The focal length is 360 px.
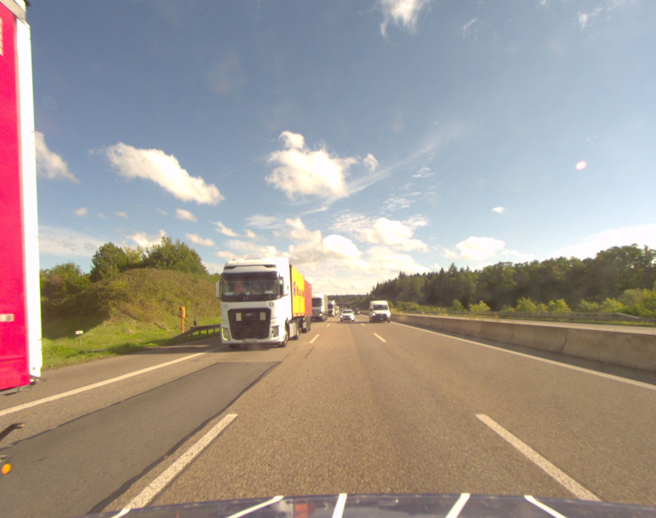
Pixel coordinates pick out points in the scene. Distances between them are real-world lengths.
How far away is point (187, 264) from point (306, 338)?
1546 inches

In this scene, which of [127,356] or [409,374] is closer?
[409,374]

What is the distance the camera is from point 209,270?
5817 centimetres

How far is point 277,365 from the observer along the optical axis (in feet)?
36.0

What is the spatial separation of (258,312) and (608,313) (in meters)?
41.4

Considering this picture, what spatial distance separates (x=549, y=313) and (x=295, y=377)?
182 ft

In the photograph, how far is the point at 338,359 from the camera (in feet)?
38.9

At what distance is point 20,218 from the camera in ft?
9.45

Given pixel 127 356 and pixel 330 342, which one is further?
pixel 330 342

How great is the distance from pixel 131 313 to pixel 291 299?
1650 cm

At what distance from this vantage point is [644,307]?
34.8 m

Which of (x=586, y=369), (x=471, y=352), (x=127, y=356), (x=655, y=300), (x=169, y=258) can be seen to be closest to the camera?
(x=586, y=369)

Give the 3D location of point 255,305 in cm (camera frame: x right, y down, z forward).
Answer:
(-284, 187, 1433)

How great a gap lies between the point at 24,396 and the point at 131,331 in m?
23.7

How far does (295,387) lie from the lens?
7.61m

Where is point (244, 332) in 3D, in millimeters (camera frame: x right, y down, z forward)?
(-3291, 2908, 14181)

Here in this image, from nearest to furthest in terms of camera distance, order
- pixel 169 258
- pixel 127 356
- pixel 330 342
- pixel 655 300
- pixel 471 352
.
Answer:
pixel 471 352
pixel 127 356
pixel 330 342
pixel 655 300
pixel 169 258

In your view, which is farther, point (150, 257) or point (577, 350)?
point (150, 257)

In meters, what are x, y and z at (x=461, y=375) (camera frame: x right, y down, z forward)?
(3.14, 2.74, 8.08)

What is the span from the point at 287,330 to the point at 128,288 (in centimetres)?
2229

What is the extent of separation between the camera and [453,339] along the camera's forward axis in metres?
17.0

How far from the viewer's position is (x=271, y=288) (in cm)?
1558

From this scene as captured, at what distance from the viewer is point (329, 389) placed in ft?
24.0
